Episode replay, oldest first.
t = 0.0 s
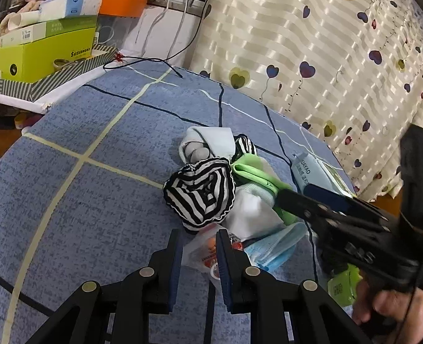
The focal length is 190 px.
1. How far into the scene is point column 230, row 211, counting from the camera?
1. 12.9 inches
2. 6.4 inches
2.
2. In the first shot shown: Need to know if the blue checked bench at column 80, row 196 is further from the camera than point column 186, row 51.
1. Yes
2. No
2.
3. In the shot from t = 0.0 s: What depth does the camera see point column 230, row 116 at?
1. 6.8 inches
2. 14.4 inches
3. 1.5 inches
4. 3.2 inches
2.
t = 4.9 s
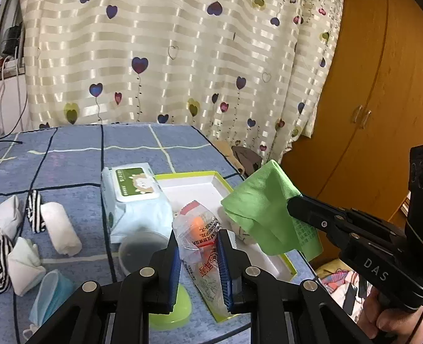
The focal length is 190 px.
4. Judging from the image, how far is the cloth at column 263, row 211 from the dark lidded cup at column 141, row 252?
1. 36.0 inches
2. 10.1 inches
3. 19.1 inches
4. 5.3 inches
4.
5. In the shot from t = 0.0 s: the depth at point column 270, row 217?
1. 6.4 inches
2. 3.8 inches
1.
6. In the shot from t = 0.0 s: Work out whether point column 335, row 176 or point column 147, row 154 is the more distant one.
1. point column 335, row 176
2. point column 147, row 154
1.
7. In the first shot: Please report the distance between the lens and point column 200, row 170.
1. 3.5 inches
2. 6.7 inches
2.
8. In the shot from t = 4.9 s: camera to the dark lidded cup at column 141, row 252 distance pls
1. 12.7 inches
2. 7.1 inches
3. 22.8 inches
2.
